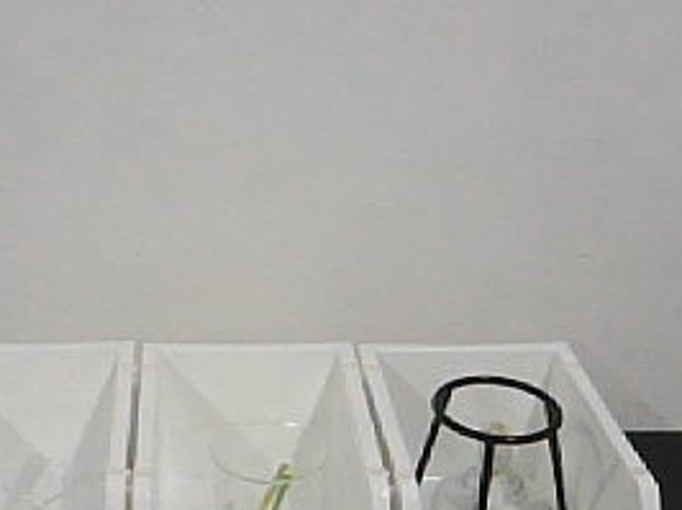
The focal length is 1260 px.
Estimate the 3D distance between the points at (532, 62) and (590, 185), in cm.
10.6
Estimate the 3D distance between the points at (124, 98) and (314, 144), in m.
0.142
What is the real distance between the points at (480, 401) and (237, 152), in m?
0.255
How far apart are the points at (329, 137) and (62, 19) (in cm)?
20.8
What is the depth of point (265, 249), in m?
0.956
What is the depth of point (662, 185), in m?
0.942
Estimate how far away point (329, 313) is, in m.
0.976
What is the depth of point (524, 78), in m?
0.901
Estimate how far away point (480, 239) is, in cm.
95.1
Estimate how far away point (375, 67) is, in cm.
90.0
